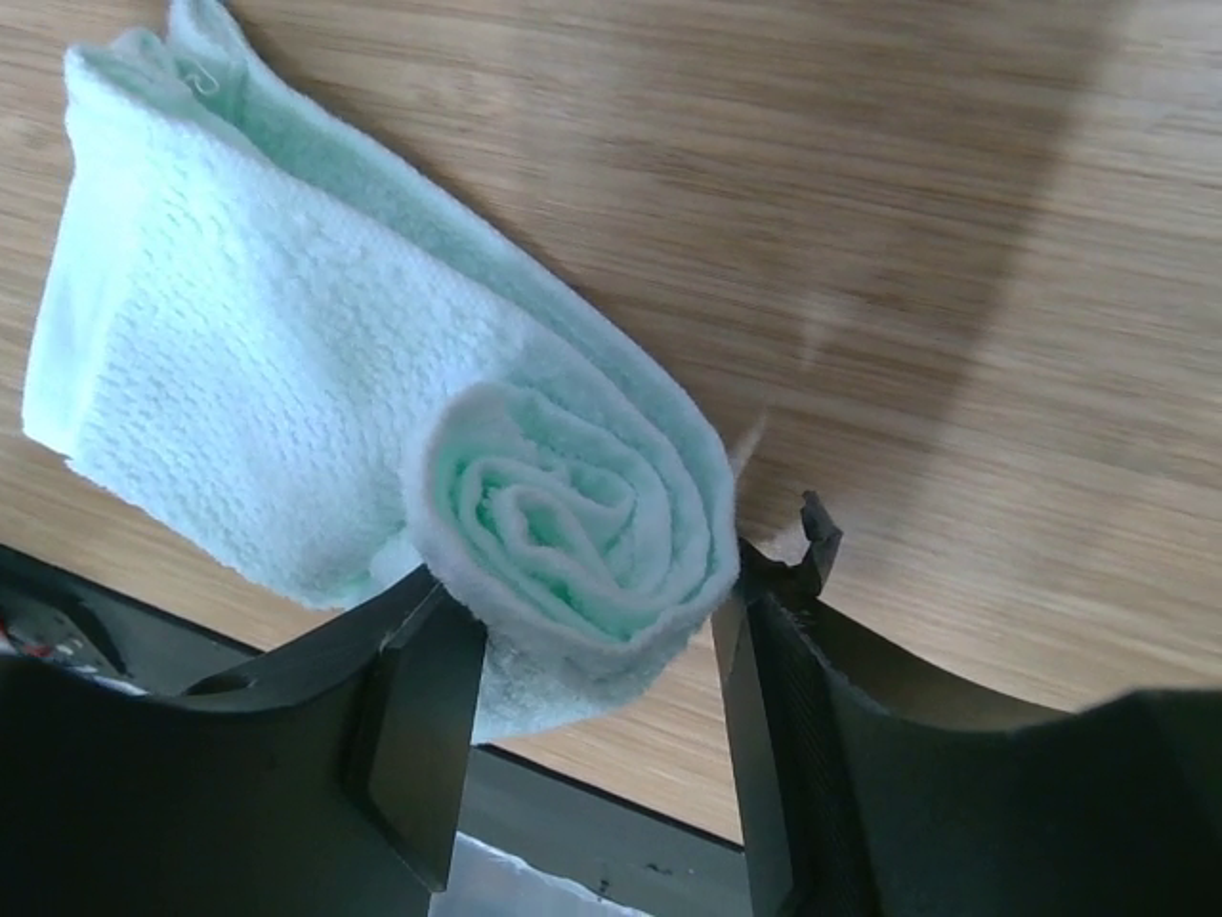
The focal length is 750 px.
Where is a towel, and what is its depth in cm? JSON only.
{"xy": [294, 354], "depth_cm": 13.4}
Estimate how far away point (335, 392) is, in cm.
13.8
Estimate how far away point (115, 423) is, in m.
0.151
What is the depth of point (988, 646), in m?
0.142
